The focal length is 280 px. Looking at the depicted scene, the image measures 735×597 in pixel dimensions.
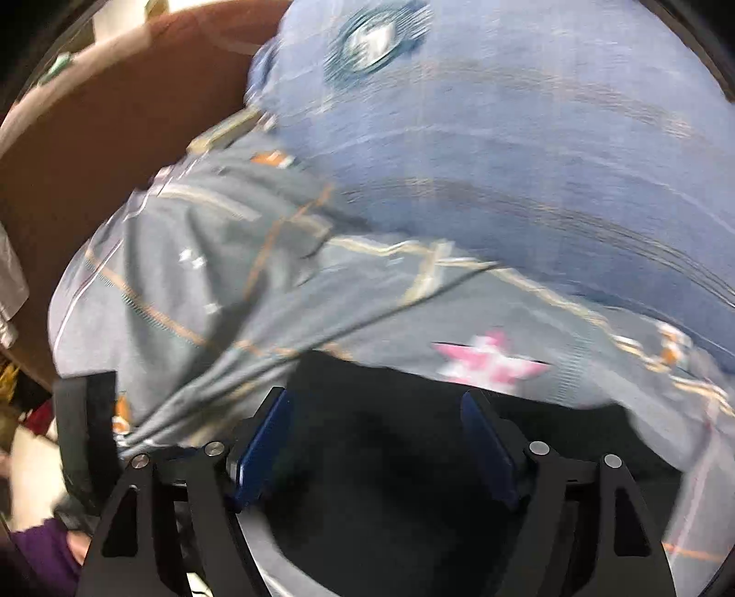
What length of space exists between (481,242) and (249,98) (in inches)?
20.62

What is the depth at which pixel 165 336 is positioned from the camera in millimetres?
256

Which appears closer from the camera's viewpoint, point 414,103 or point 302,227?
point 414,103

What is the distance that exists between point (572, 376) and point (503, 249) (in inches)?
6.80

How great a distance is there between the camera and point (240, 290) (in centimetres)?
31.5

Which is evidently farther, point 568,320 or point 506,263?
point 506,263

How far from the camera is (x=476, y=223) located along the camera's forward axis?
31.4cm

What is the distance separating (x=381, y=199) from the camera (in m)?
0.363

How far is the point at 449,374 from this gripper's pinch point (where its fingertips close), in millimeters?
132

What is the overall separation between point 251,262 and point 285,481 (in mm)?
255

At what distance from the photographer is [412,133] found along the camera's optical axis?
288 millimetres

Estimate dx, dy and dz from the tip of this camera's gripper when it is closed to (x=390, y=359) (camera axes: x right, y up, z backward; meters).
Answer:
(0.013, -0.003, -0.129)

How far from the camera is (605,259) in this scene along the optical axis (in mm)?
239

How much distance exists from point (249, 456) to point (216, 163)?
1.480 ft

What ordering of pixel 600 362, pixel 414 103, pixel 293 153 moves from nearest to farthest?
1. pixel 600 362
2. pixel 414 103
3. pixel 293 153

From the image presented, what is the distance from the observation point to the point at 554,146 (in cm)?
21.2

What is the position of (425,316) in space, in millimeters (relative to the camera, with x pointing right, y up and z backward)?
(52, 0, -288)

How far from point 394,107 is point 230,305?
0.315 meters

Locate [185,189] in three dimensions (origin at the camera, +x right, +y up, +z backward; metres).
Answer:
(-0.275, 0.185, -0.314)

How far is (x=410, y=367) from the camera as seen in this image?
0.252 metres

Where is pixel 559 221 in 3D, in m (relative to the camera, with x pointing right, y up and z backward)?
(0.204, 0.105, -0.252)

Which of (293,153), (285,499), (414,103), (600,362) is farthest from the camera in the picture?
(293,153)

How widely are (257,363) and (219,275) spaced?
0.411 ft

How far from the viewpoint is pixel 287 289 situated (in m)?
0.346

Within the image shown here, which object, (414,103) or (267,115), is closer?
(414,103)

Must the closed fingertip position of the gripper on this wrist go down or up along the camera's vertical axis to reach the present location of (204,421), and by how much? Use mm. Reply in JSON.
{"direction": "down", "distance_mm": 72}

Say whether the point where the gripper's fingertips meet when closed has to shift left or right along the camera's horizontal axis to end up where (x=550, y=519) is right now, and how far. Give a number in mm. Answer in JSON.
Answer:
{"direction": "right", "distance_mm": 38}
